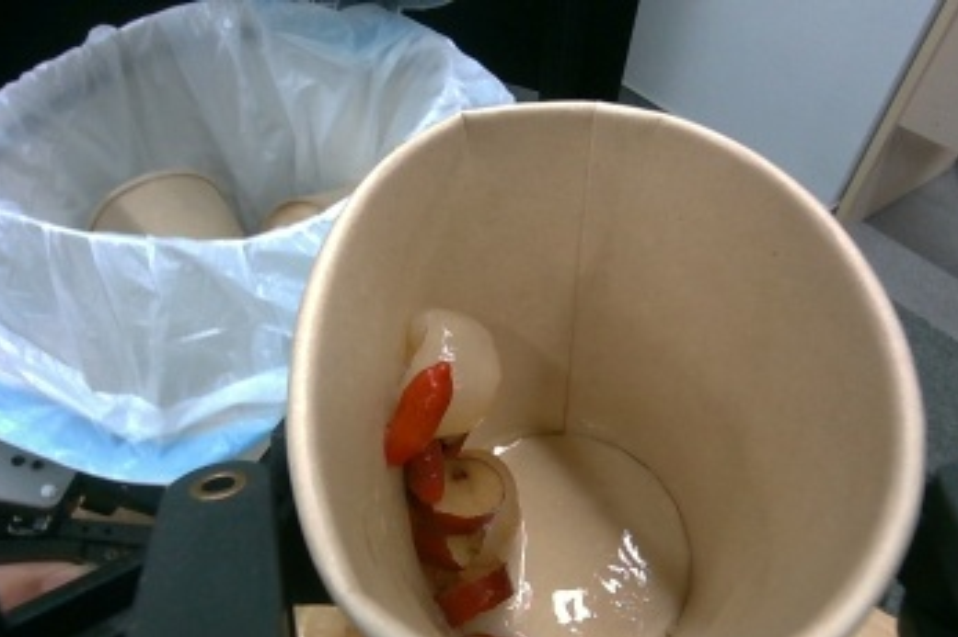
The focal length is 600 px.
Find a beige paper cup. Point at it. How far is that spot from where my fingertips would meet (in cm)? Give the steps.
Where the fingertips would meet: pixel (565, 365), depth: about 11.2 cm
Beige paper cup: pixel (663, 279), depth: about 12.8 cm
Ahead = object depth - fingertip depth = 12.8 - 11.2 = 1.6 cm
Right of the fingertips: about 2.2 cm
Down from the fingertips: about -1.7 cm
Distance = sqrt(ahead^2 + right^2 + down^2) = sqrt(1.6^2 + 2.2^2 + (-1.7)^2) = 3.2 cm
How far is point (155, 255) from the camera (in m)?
0.202
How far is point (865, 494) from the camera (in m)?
0.073
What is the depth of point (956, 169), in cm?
176.4
